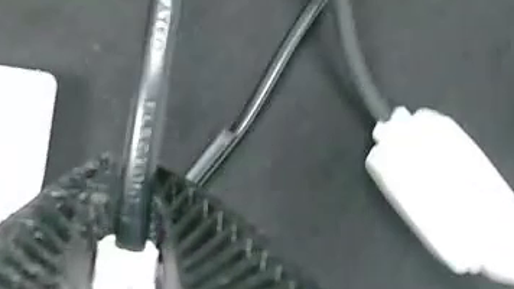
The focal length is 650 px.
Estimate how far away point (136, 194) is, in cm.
12.2
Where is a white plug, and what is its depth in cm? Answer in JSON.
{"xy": [425, 162], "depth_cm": 21.8}
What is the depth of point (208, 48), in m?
0.222
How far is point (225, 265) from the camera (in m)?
0.101
